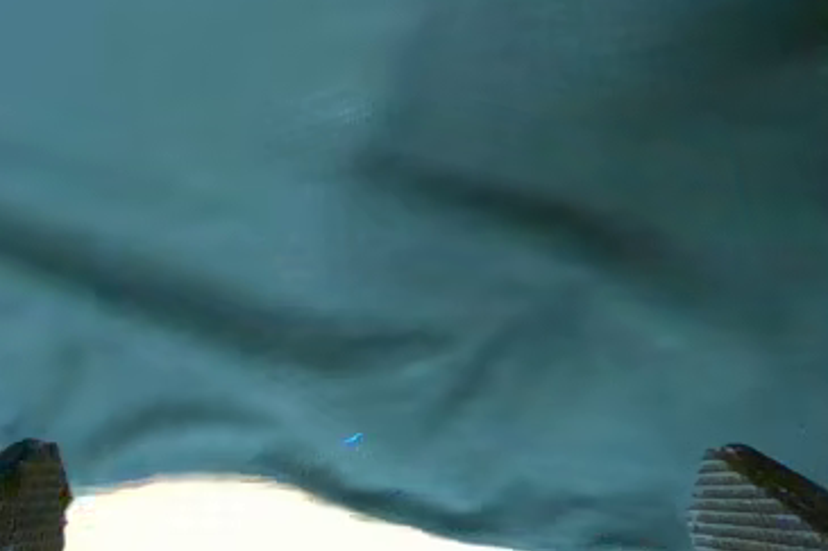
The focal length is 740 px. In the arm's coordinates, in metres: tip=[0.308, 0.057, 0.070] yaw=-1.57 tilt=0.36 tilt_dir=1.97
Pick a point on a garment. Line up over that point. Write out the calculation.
Garment: at (266, 143)
Going straight down, the gripper lands at: (501, 187)
Gap right in the image ≈ -0.057 m
Gap up in the image ≈ 0.000 m
Image right, in the arm's axes = (cos(yaw), sin(yaw)) = (cos(-1.57), sin(-1.57)) = (0.001, -1.000)
Image up, in the arm's axes = (-sin(yaw), cos(yaw)) = (1.000, 0.001)
Move = gap right × image right + gap up × image up = -0.057 × (0.001, -1.000) + 0.000 × (1.000, 0.001) = (0.000, 0.057) m
Goal = tip + move = (0.308, 0.057) + (0.000, 0.057) = (0.308, 0.114) m
Length of the move = √(0.000² + 0.057²) = 0.057 m
Lined up already (within 0.02 m)? 0.057 ≥ 0.02, so no
